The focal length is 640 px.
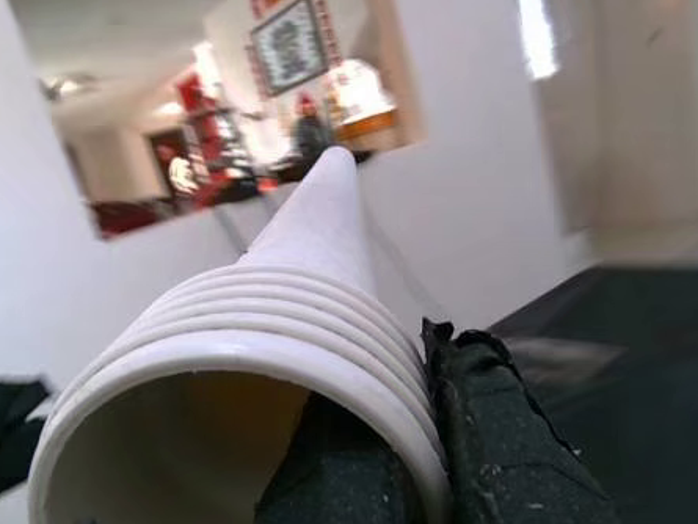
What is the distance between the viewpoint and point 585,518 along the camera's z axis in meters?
0.058

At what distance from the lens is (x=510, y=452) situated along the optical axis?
0.062m

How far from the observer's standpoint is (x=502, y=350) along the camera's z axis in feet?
0.282

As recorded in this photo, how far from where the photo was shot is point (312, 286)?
8.0cm

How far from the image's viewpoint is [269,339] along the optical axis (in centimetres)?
6.6

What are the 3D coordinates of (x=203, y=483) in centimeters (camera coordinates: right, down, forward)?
(-2.4, 3.6, 10.1)

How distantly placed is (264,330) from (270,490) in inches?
0.66

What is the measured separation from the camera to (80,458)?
76mm

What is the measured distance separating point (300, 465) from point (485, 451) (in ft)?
0.061

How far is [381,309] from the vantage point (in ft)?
0.278

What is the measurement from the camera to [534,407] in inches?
2.84

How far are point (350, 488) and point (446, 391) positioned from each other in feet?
0.069

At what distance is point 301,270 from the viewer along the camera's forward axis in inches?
3.22

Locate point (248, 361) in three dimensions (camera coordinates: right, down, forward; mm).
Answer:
(-10, 10, 62)

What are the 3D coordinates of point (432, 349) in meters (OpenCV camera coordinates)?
(0.012, 0.013, 0.091)
